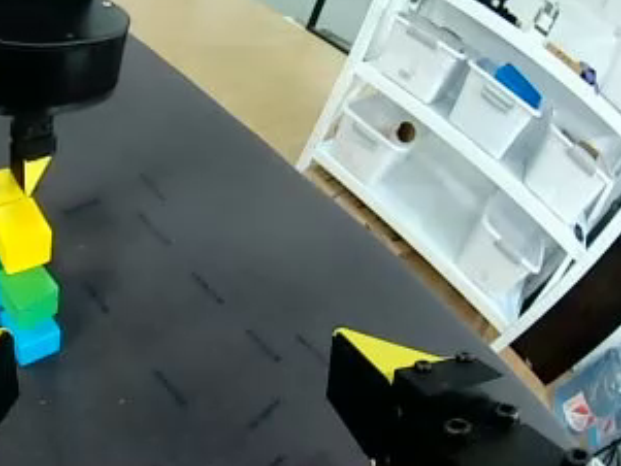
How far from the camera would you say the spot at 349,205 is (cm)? 178.6 centimeters
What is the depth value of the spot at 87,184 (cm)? 36.3 centimeters
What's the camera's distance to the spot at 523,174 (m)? 1.407 meters
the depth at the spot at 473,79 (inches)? 51.8 inches
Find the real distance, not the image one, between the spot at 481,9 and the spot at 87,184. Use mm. 1393 millimeters
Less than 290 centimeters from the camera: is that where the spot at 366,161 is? Yes
